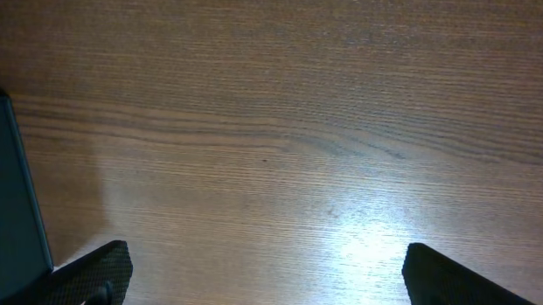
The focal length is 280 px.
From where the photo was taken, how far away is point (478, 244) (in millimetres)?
260

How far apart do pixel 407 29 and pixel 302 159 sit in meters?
0.124

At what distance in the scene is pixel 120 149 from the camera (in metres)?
0.242

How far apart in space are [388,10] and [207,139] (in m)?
0.167

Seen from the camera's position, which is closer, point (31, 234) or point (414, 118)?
point (414, 118)

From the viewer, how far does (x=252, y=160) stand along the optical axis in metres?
0.241

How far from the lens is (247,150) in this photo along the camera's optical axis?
0.239m

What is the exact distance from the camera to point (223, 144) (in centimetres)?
23.8

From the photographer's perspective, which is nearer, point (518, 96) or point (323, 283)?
point (518, 96)

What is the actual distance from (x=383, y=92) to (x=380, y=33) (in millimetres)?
43

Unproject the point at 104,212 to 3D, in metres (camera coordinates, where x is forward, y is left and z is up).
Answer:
(0.264, 0.158, -0.057)

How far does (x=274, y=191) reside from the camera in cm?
25.0

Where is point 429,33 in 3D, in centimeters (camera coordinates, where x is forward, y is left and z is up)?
(20.5, -11.4, 8.6)

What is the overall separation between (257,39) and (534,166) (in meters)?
0.246

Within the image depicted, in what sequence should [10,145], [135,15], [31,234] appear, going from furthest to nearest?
[31,234] > [10,145] > [135,15]

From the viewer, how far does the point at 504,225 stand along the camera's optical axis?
253mm

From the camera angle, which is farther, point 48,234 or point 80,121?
point 48,234

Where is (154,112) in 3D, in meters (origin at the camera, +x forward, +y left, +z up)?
(0.231, 0.096, 0.033)

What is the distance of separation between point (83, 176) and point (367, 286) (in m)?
0.289

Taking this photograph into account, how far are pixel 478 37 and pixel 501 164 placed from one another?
0.106 metres

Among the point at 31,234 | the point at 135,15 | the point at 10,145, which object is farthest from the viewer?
the point at 31,234

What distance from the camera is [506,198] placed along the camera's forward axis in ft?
0.801

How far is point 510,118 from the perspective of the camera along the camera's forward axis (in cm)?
22.2
